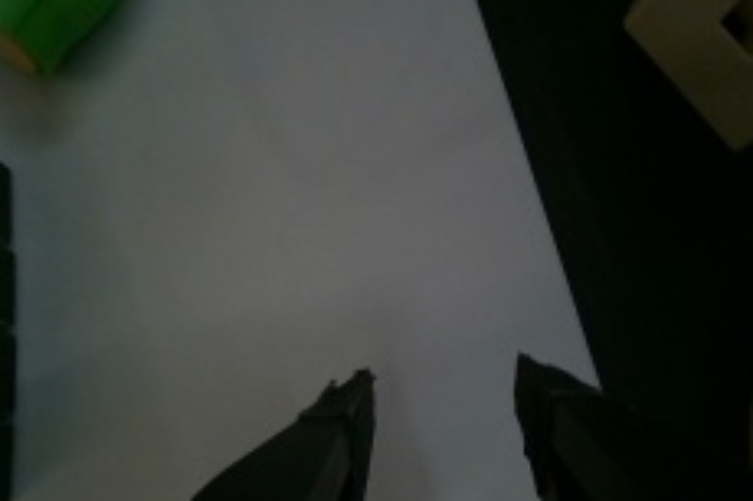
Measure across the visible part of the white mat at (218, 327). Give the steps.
Physical size ~ 21.0 cm
Endpoints: (18, 327), (581, 327)
Size in pixels = 581 - 18 = 563 px
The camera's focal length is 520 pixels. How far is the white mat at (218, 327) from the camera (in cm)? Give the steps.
Depth = focal length * physical size / size in pixels = 520 * 21.0 / 563 = 19.4 cm
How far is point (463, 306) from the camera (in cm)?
20.8
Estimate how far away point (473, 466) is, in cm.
19.9
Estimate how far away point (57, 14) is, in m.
0.17
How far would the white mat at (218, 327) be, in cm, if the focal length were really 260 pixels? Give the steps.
Depth = focal length * physical size / size in pixels = 260 * 21.0 / 563 = 9.7 cm
